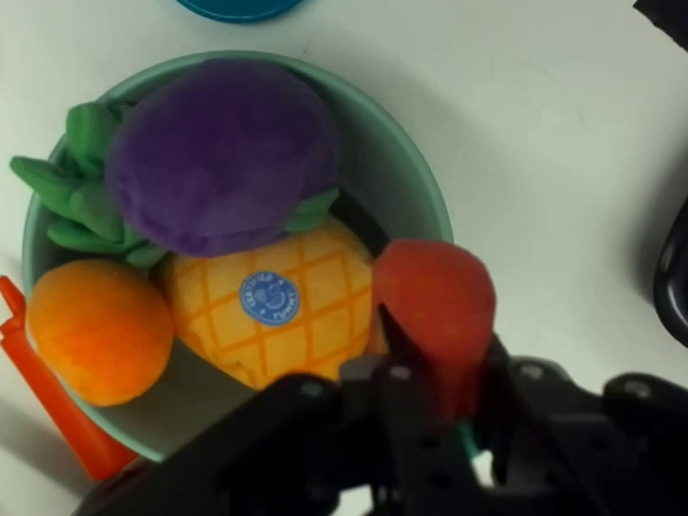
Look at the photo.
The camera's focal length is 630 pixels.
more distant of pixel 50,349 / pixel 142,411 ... pixel 142,411
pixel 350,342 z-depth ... 25.7 centimetres
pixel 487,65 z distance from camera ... 31.7 centimetres
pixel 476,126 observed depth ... 32.2 centimetres
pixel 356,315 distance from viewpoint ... 25.7 centimetres
